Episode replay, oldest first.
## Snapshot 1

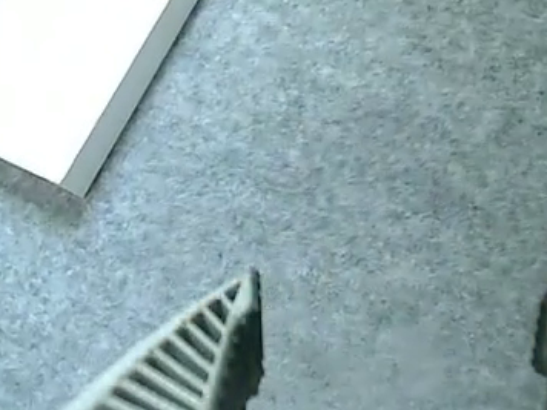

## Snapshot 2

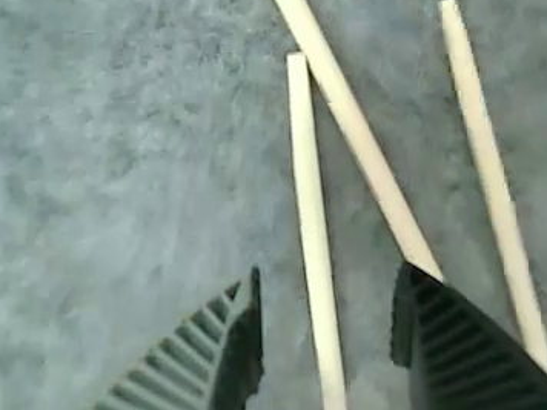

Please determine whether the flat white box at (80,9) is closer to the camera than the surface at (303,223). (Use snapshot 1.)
No.
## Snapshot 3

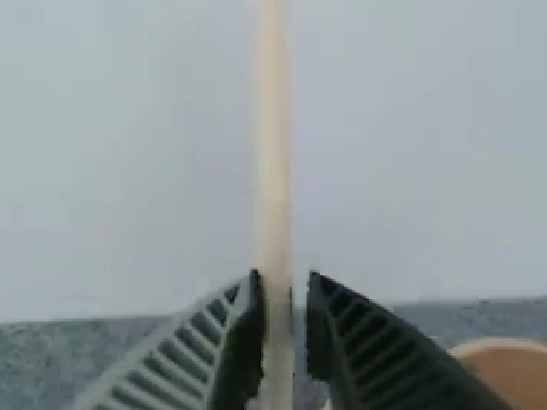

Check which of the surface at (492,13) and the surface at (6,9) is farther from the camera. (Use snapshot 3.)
The surface at (492,13).
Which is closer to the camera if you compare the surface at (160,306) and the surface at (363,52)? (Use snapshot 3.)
The surface at (363,52).
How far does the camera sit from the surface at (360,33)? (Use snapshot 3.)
Roughly 33.2 cm.
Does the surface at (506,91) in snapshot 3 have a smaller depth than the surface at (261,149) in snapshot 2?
No.
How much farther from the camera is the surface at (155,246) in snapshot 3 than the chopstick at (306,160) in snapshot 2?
22.4 cm.
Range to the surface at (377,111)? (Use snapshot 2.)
Roughly 15.6 cm.
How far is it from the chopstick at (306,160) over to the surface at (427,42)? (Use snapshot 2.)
Roughly 3.8 cm.
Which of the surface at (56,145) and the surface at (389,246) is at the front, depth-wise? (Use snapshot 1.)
The surface at (389,246).
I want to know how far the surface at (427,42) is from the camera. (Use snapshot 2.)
Roughly 15.3 cm.
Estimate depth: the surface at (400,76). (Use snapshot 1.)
Roughly 32.2 cm.
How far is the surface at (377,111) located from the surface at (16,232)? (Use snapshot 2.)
Roughly 8.3 cm.
